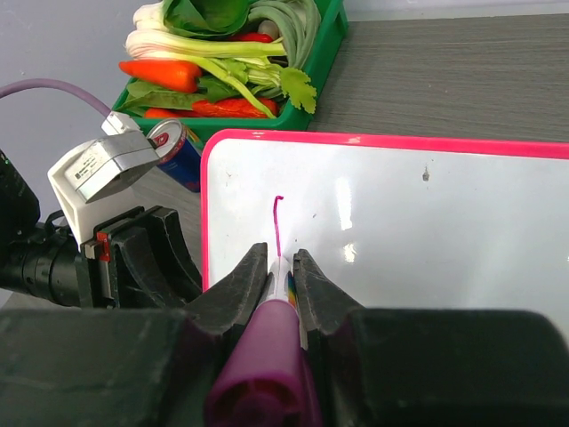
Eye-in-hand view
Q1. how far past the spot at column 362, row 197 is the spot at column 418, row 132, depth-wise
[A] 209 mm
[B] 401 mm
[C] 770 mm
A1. A

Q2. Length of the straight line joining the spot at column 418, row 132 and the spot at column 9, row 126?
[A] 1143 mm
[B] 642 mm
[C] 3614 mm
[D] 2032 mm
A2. B

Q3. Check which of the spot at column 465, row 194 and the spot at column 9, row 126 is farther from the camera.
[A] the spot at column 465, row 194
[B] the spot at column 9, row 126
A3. B

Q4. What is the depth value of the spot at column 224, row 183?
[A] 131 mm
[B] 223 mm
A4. B

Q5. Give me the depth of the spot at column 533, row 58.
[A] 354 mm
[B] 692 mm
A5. A

